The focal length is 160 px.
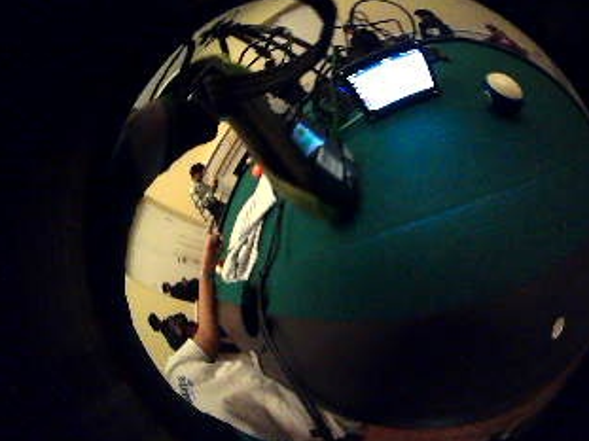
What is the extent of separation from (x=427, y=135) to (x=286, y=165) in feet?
0.528

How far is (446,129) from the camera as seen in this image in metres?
0.091

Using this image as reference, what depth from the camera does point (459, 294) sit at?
0.130 feet

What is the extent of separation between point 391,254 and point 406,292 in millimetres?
26

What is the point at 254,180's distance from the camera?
637 millimetres

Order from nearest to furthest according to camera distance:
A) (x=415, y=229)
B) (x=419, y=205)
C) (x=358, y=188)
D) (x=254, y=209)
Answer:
1. (x=415, y=229)
2. (x=419, y=205)
3. (x=358, y=188)
4. (x=254, y=209)

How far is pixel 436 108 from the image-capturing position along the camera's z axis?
106mm

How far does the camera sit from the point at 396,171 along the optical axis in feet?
0.437

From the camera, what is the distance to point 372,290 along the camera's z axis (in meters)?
0.083

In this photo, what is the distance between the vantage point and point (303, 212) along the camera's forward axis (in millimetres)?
244

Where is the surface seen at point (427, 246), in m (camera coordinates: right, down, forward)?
(0.073, 0.016, 0.064)

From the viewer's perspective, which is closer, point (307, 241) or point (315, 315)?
point (315, 315)

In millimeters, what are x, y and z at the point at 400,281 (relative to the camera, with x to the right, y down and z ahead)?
(59, 37, 71)

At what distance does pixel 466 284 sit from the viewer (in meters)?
0.038

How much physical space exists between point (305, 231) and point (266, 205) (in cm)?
16.9

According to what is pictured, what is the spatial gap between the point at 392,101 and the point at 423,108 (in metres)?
0.049

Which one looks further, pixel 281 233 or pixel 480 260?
pixel 281 233

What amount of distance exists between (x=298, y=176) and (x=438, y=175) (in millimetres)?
130

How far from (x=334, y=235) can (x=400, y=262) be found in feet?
0.330

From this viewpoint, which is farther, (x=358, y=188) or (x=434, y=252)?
(x=358, y=188)

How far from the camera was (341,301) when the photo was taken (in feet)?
0.322

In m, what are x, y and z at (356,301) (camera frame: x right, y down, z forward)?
(0.038, 0.056, 0.089)

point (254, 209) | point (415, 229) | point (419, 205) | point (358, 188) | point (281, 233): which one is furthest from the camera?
point (254, 209)
